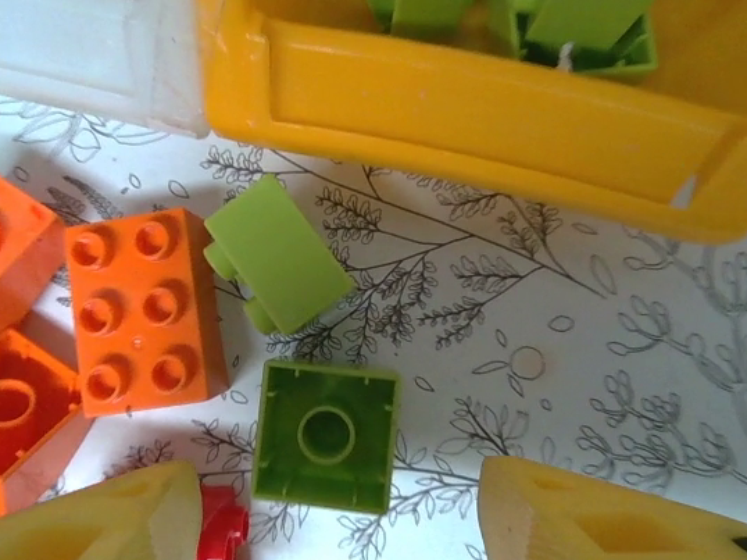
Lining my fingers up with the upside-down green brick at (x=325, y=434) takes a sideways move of 3 mm left.
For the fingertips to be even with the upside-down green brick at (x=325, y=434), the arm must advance 33 mm.
